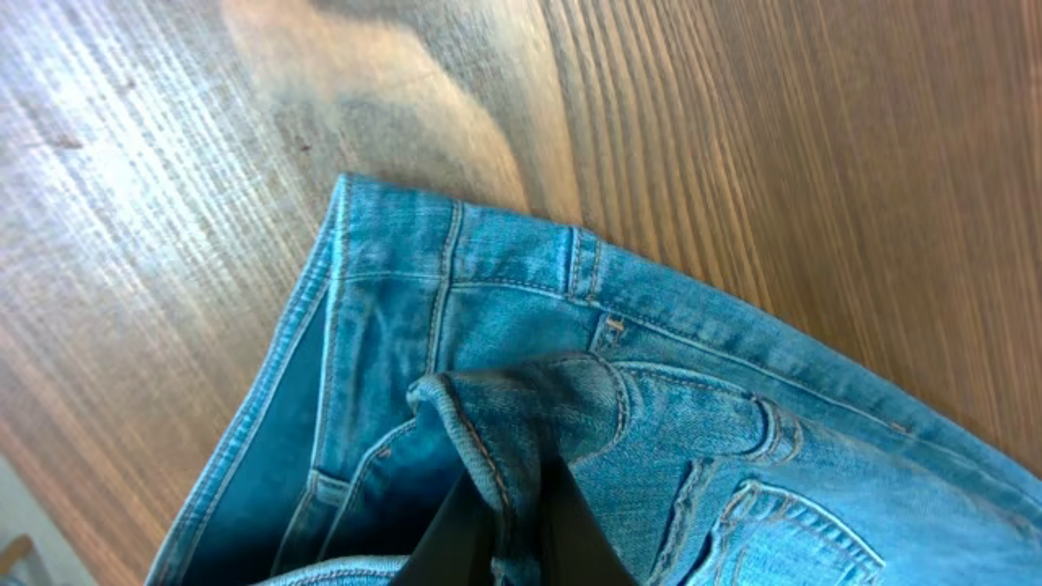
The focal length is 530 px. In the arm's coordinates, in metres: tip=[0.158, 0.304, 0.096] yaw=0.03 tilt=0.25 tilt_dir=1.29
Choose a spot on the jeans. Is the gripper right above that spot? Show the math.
Jeans: pixel (494, 347)
Spot straight below the gripper: (499, 331)
Error right in the picture ~ -0.001 m
Error up in the picture ~ -0.006 m
Picture right, in the arm's axes = (cos(yaw), sin(yaw)) = (cos(0.03), sin(0.03)) = (1.000, 0.030)
Picture up, in the arm's axes = (-sin(yaw), cos(yaw)) = (-0.030, 1.000)
Move = error right * picture right + error up * picture up = -0.001 * (1.000, 0.030) + (-0.006) * (-0.030, 1.000) = (-0.001, -0.006) m
Target = tip + move = (0.158, 0.304) + (-0.001, -0.006) = (0.157, 0.298) m
Distance to move = sqrt((-0.001)**2 + (-0.006)**2) = 0.006 m
Lined up (within 0.02 m)? 0.006 < 0.02, so yes
